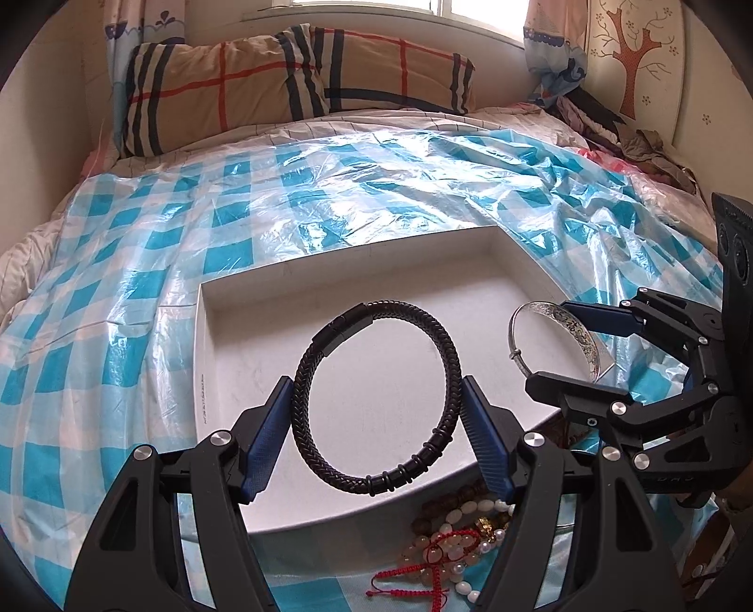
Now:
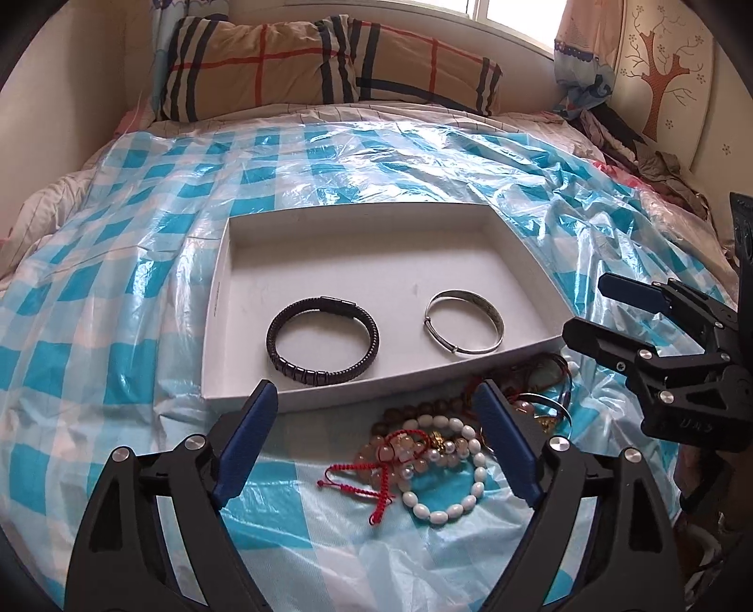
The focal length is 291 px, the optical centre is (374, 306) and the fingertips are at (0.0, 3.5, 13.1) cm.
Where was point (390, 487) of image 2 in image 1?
[442, 584]
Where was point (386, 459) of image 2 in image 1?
[435, 560]
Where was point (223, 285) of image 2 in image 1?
[207, 370]
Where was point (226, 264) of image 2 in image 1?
[206, 342]
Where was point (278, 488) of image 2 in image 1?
[325, 605]
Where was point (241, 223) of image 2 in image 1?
[216, 288]
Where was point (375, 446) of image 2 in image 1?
[421, 549]
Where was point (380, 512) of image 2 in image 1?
[437, 609]
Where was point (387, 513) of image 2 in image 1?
[442, 605]
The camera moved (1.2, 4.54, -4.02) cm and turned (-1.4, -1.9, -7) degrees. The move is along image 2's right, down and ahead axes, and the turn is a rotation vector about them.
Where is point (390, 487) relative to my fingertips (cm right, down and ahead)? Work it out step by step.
Match in image 1: (442, 584)
Lens distortion: too large to triangulate
Depth ≈ 14.0 cm
Right of the camera ≈ 0.9 cm
Down from the camera ≈ 10.1 cm
From the fingertips = (right, down, depth) - fingertips = (0.9, 10.1, 14.0) - (0.0, 3.5, 13.1) = (0.9, 6.6, 0.9) cm
Between the fingers? no
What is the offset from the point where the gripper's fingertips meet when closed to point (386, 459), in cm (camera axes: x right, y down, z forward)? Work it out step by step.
Match in image 1: (435, 560)
Lens distortion: too large to triangulate
Depth ≈ 14.6 cm
Right of the camera ≈ 0.6 cm
Down from the camera ≈ 8.5 cm
From the fingertips = (right, down, depth) - fingertips = (0.6, 8.5, 14.6) - (0.0, 3.5, 13.1) = (0.6, 5.0, 1.5) cm
Between the fingers? no
